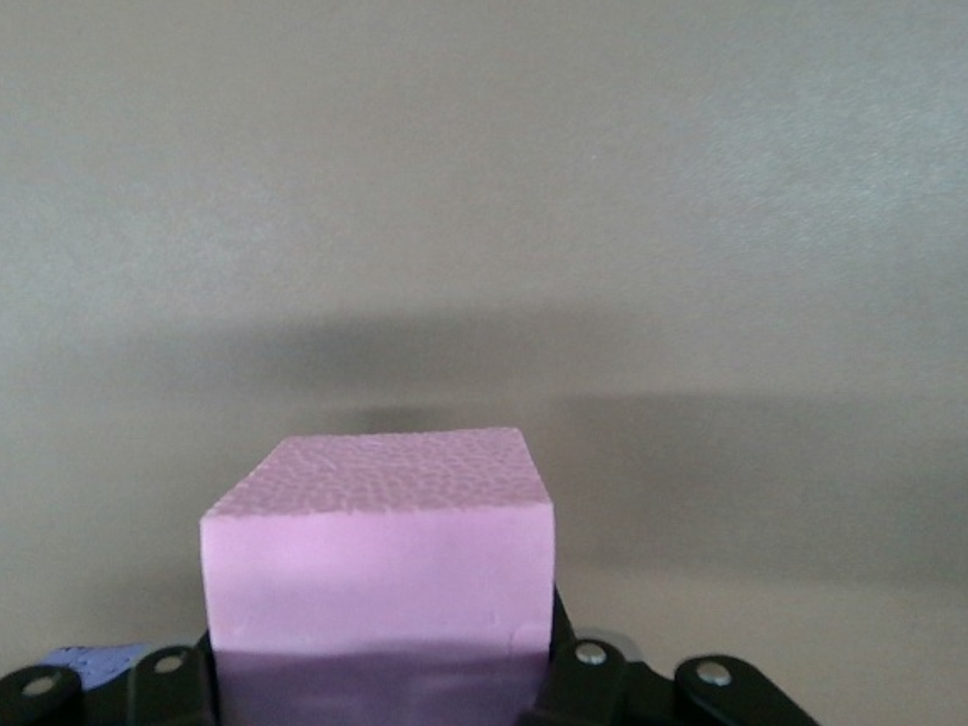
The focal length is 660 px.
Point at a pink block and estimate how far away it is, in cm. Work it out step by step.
Position in the image: (378, 567)
Edges: (205, 591), (551, 591)
Size in the image = 551 - 205 = 346 px
Actual size ~ 6.1 cm
Depth = focal length * actual size / size in the image = 660 * 6.1 / 346 = 11.6 cm
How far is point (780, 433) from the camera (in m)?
0.227
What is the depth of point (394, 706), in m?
0.122
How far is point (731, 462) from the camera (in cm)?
23.2
